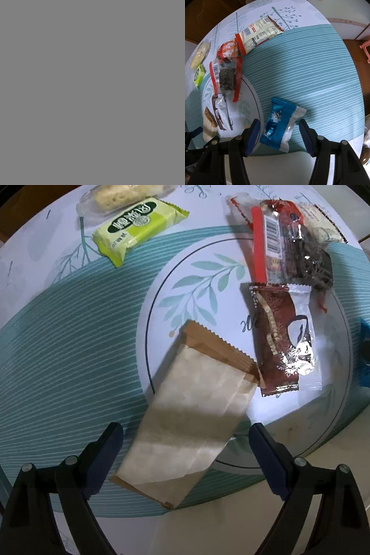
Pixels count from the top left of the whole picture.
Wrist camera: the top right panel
<question>Using depth, how far is pixel 229,97 from the blue packet at 279,124?
A: 3 centimeters B: 20 centimeters C: 11 centimeters D: 6 centimeters</question>
<answer>C</answer>
<question>From the camera's viewpoint, is pixel 205,84 closer in than the blue packet at 279,124?
A: Yes B: No</question>
<answer>B</answer>
<question>which one closer to camera, pixel 220,74 or pixel 285,129?
A: pixel 285,129 B: pixel 220,74</question>
<answer>A</answer>
<question>does pixel 320,115 exceed 18 centimeters in distance from the camera
A: Yes B: No</question>
<answer>B</answer>
<question>What's the camera's distance to pixel 291,57?
A: 13 centimeters B: 9 centimeters C: 18 centimeters</question>
<answer>A</answer>
<question>Report the depth value at pixel 208,70.
A: 68 centimeters B: 43 centimeters C: 17 centimeters D: 27 centimeters</question>
<answer>C</answer>
<question>How much distance separates the camera from pixel 229,97?
A: 15 centimeters B: 8 centimeters C: 29 centimeters</question>
<answer>A</answer>
